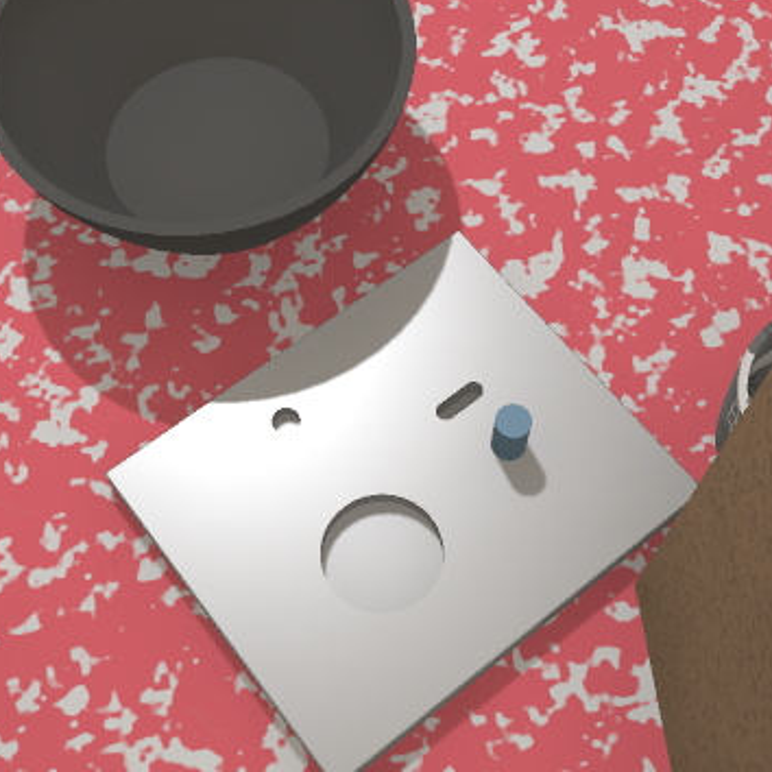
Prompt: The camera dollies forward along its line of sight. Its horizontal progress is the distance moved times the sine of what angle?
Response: Roughly 25 degrees.

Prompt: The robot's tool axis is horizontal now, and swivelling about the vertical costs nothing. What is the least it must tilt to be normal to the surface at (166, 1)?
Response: Roughly 29 degrees.

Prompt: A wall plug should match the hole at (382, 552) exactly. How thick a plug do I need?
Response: Roughly 3.4 cm.

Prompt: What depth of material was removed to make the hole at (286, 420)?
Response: Roughly 0.5 cm.

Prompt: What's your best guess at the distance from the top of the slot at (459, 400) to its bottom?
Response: Roughly 0.8 cm.

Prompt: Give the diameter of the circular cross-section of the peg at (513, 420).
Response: Roughly 1.0 cm.

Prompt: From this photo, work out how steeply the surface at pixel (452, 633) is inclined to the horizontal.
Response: Roughly 0 degrees.

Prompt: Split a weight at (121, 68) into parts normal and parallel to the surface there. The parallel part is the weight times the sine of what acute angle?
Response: Roughly 59 degrees.

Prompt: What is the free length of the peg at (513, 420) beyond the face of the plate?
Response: Roughly 1.7 cm.

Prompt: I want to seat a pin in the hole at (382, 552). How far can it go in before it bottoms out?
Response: Roughly 0.6 cm.

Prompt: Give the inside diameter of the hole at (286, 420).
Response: Roughly 0.8 cm.

